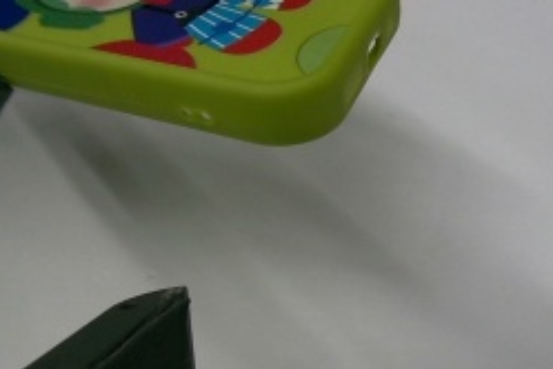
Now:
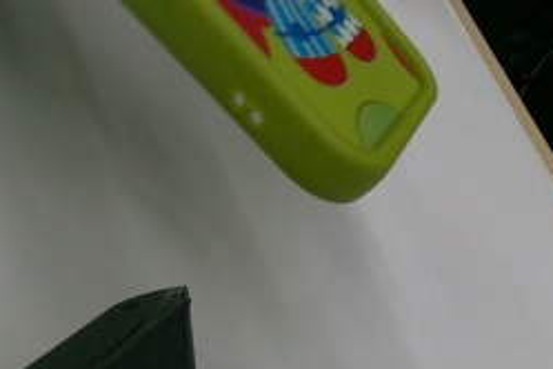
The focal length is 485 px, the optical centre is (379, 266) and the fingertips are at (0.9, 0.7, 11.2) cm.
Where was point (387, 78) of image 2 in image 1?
[331, 5]
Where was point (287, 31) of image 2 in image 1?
[211, 35]
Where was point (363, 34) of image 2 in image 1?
out of view
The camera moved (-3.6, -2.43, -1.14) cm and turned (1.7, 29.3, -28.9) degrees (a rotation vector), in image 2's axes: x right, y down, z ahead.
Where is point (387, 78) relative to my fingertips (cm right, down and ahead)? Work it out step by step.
Same point in image 1: (331, 5)
Lens distortion: small
Without the rotation = (331, 5) rotated by (-1.7, -29.3, 28.9) degrees = (216, -62)
Disparity in x = 216 - 387 = -171 px
Pixels from centre = 216 - 379 = -163 px
Depth = (focal length × move right - pixels from centre × move ahead) / disparity = (485 × (-3.6) - (-163) × (-1.14)) / (-171) = (-1746 - 185.82) / (-171) = -1931.82 / (-171) = 11.3 cm
Right of the camera = (x - centre x) × depth / focal length = (387 - 379) × 11.3 / 485 = 0.2 cm
Down from the camera = (y - centre y) × depth / focal length = (78 - 266) × 11.3 / 485 = -4.4 cm
From the fingertips = (right, down, depth) - fingertips = (0.2, -4.4, 11.3) - (0.9, 0.7, 11.2) = (-0.7, -5.1, 0.1) cm
Is that point where the fingertips would close? no
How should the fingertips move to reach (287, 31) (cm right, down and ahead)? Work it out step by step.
Same point in image 1: (211, 35)
Lens distortion: small
Without the rotation = (211, 35) rotated by (-1.7, -29.3, 28.9) degrees = (58, -152)
Disparity in x = 58 - 287 = -229 px
Pixels from centre = 58 - 379 = -321 px
Depth = (focal length × move right - pixels from centre × move ahead) / disparity = (485 × (-3.6) - (-321) × (-1.14)) / (-229) = (-1746 - 365.94) / (-229) = -2111.94 / (-229) = 9.2 cm
Right of the camera = (x - centre x) × depth / focal length = (287 - 379) × 9.2 / 485 = -1.7 cm
Down from the camera = (y - centre y) × depth / focal length = (31 - 266) × 9.2 / 485 = -4.5 cm
From the fingertips = (right, down, depth) - fingertips = (-1.7, -4.5, 9.2) - (0.9, 0.7, 11.2) = (-2.6, -5.2, -2.0) cm
Is that point where the fingertips would close? no
